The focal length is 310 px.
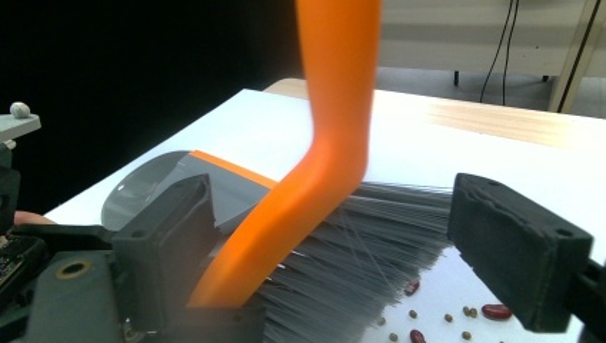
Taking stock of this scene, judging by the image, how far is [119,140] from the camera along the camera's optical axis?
678 mm

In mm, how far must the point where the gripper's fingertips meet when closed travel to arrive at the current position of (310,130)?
306

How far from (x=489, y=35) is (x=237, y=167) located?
1.226 metres

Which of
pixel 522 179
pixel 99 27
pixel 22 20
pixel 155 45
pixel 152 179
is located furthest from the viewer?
pixel 155 45

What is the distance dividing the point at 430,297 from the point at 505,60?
130.3 centimetres

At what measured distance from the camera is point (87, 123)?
24.47 inches

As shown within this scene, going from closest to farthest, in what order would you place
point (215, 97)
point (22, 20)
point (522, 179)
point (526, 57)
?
point (522, 179) < point (22, 20) < point (215, 97) < point (526, 57)

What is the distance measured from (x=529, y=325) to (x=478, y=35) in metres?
1.397

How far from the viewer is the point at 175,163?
0.403 m

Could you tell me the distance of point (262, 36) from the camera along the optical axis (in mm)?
989

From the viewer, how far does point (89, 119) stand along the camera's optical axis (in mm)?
622

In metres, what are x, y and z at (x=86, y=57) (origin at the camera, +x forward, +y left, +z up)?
(0.596, 0.418, 0.218)

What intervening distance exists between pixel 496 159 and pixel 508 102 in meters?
1.433

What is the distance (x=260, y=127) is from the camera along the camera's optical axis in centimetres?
44.7

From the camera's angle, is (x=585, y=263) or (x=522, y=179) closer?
(x=585, y=263)

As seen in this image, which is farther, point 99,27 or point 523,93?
point 523,93

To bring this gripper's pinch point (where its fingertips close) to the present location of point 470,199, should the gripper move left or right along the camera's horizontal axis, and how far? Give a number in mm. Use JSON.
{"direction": "right", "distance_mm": 38}

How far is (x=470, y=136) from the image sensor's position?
33.6 centimetres

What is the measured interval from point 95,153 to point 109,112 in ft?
0.301

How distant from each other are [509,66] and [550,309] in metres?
1.425

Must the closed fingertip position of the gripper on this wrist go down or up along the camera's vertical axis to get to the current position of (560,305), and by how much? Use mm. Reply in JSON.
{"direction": "down", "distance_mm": 23}

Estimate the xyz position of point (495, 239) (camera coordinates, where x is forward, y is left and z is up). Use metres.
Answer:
(0.078, -0.049, -0.017)

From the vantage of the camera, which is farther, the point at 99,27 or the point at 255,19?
the point at 255,19

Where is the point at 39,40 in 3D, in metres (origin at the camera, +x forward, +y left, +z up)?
(0.529, 0.451, 0.223)

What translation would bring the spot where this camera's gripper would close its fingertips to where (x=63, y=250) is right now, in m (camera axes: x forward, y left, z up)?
(0.030, 0.120, -0.031)

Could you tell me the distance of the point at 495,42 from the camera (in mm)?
1166

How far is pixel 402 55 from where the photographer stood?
1.407 m
